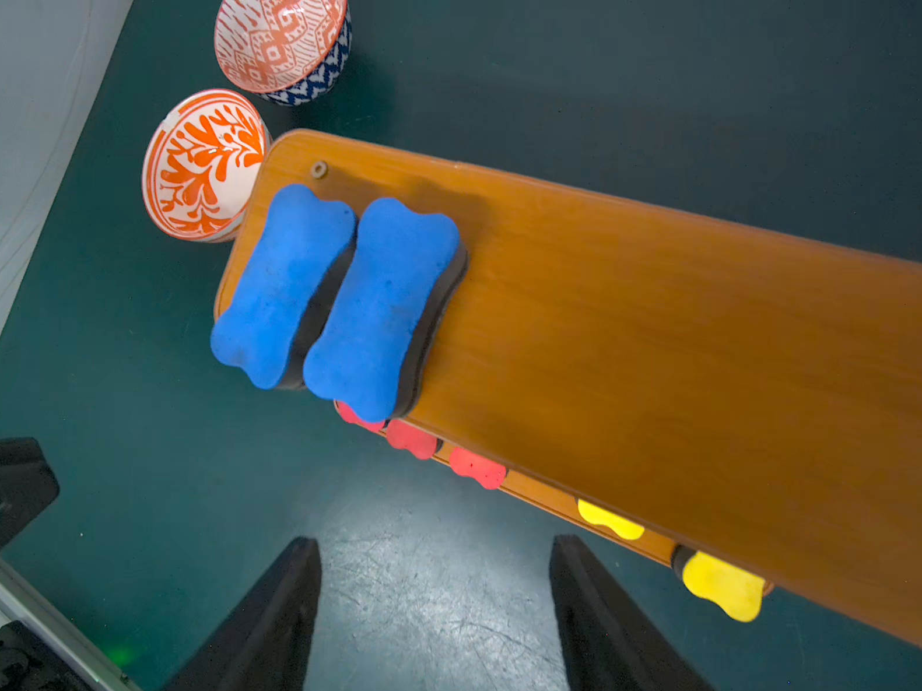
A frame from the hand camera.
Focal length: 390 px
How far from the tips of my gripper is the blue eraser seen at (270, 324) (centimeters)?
9.4
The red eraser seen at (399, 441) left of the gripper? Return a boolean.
True
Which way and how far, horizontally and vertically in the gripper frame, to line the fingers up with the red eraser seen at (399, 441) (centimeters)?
left: 2.0 and down: 8.7
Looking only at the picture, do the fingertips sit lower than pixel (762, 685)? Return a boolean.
False
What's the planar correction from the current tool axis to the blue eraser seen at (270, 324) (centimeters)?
left: 5.9 and up: 3.1
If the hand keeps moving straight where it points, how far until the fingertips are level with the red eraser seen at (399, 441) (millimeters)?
149
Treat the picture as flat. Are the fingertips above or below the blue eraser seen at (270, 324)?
Below
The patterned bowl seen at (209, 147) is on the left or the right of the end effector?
left
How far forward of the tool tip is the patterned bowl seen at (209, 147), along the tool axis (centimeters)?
30.7
